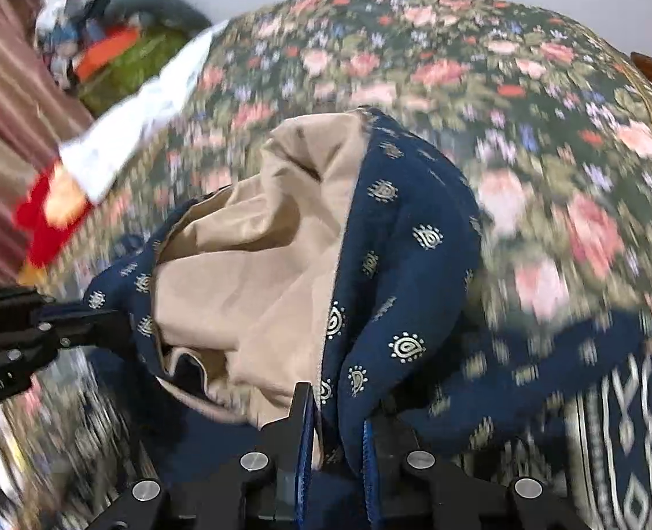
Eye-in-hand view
**Question:** Distance of the white cloth seen at (140, 122) from the lens?
(A) 1073 mm
(B) 566 mm
(C) 2034 mm
**Answer:** B

**Question:** For this image, determine the depth of the dark floral cover seen at (562, 99).
(A) 138 mm
(B) 264 mm
**Answer:** B

**Question:** Guess how far the point at (355, 20) is from the lens.
(A) 914 mm
(B) 116 mm
(C) 460 mm
(D) 231 mm
**Answer:** C

**Question:** How far does the point at (59, 465) lie from the point of view of this shot?
(A) 486 mm
(B) 274 mm
**Answer:** B

**Question:** Determine whether the point at (570, 289) or the point at (568, 471) is closer to the camera.
(A) the point at (568, 471)
(B) the point at (570, 289)
**Answer:** A

**Question:** what depth is the point at (102, 135) at
(A) 1074 mm
(B) 576 mm
**Answer:** B

**Question:** I want to know how far the point at (238, 419) is from the camera.
(A) 263 mm
(B) 184 mm
**Answer:** B

